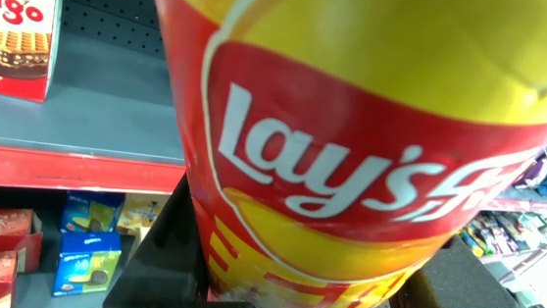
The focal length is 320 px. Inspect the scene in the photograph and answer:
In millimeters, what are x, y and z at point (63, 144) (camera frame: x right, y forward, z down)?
(-234, 351, -10)

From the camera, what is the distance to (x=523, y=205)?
1.070 meters

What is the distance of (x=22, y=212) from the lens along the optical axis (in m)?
0.596

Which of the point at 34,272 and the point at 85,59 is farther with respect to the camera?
the point at 34,272

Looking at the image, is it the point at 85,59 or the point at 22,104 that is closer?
the point at 22,104

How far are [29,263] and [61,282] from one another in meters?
0.099

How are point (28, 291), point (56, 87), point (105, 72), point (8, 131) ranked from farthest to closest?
point (28, 291)
point (105, 72)
point (56, 87)
point (8, 131)

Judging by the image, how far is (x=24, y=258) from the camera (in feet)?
2.010

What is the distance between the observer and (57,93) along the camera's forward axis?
0.415m

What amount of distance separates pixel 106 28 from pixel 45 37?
264 mm

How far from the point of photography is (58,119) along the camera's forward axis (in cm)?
38.0

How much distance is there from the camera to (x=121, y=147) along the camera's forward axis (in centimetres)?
39.3

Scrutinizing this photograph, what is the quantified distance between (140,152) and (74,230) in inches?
18.31

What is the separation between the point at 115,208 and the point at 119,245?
12.2cm

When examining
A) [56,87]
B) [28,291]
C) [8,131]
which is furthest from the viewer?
[28,291]

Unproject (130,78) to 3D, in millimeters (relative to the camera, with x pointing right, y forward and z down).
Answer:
(-238, 533, -124)

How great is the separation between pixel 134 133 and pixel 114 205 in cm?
36.9

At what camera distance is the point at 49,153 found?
337 mm

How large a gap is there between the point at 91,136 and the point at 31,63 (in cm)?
9.9

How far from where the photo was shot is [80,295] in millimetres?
670

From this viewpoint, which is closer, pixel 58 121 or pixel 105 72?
pixel 58 121

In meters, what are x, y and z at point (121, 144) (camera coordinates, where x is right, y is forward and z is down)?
(-0.191, 0.398, -0.011)

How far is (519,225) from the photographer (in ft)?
5.062
